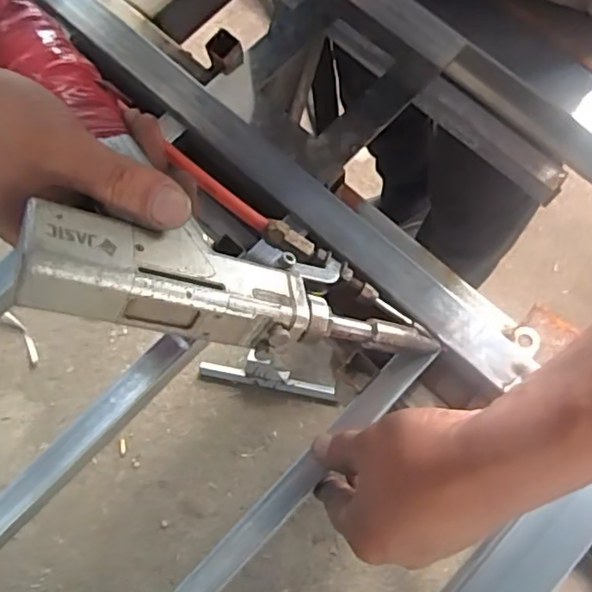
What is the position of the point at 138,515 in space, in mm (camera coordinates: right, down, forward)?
(-303, 425, 1102)

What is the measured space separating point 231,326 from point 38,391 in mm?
1029

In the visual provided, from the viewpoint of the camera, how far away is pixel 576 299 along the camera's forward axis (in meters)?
1.209

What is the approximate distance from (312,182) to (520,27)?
188mm

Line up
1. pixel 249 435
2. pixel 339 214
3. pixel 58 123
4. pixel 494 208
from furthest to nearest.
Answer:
1. pixel 249 435
2. pixel 494 208
3. pixel 339 214
4. pixel 58 123

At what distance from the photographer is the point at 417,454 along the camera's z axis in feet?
0.857

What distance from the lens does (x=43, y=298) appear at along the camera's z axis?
25.3 cm

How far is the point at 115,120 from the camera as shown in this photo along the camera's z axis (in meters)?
0.324

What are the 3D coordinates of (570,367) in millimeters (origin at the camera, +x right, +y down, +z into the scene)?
(112, 30, 235)

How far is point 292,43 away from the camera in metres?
0.473

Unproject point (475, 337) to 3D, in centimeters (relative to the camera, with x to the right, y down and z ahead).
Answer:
(11.5, 2.8, 37.4)

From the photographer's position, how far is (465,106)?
0.450 metres

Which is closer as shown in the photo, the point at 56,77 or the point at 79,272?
the point at 79,272

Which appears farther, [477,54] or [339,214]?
[477,54]

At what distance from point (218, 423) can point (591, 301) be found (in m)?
0.801

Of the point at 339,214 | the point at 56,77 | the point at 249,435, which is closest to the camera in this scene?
the point at 56,77

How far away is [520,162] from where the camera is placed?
436 millimetres

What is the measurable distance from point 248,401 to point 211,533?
26.2cm

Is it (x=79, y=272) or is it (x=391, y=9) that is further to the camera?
(x=391, y=9)

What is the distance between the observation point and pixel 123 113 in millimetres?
330

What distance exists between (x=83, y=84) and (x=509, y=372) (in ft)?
0.951

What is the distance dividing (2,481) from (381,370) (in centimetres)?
103.4

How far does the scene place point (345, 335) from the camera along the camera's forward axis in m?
0.336
